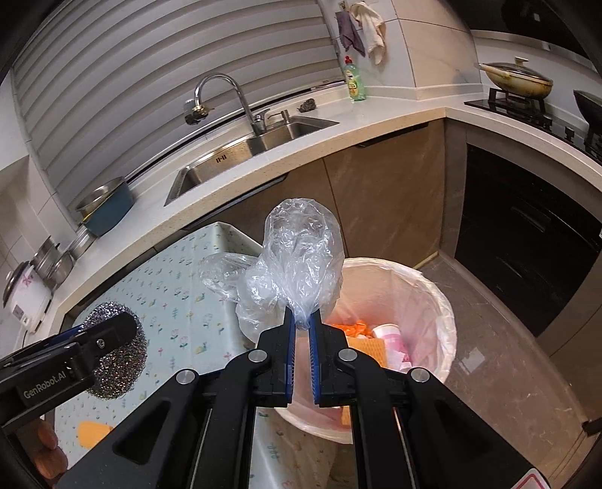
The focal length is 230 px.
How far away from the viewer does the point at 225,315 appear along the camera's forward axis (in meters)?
0.312

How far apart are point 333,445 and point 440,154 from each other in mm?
929

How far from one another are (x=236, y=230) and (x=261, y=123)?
56.3cm

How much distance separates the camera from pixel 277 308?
0.126m

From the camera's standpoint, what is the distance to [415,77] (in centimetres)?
61.3

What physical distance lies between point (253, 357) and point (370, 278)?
0.297 meters

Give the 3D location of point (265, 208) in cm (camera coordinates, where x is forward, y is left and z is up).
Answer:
(59.7, 9.8, 11.7)

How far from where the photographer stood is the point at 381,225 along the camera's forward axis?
792mm

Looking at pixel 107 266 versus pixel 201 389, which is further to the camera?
pixel 107 266

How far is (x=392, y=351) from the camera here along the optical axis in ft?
1.049

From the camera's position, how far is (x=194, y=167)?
0.877 metres

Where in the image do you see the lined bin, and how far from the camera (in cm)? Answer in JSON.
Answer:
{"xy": [437, 297], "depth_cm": 25.1}

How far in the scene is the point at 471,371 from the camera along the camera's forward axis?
0.670 m

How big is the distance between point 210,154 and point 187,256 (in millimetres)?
630

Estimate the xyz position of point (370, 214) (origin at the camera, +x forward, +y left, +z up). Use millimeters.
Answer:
(744, -224, 127)

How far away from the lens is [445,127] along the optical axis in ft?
2.092

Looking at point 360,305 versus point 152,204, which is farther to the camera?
point 152,204

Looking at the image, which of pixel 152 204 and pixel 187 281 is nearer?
pixel 187 281
